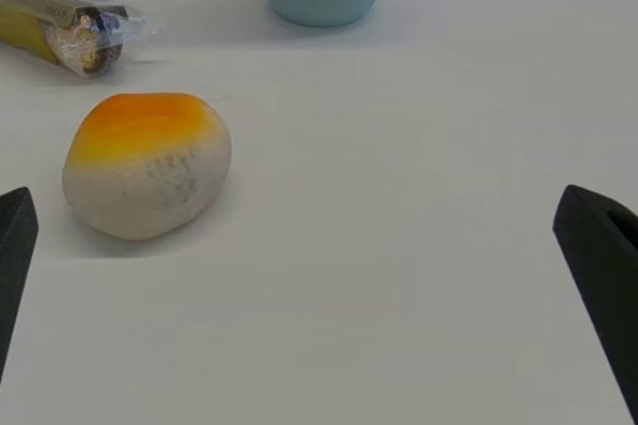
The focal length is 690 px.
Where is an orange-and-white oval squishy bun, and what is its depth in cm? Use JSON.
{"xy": [150, 154], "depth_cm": 24.2}
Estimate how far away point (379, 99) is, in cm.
32.6
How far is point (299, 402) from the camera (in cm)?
20.5
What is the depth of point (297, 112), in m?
0.32
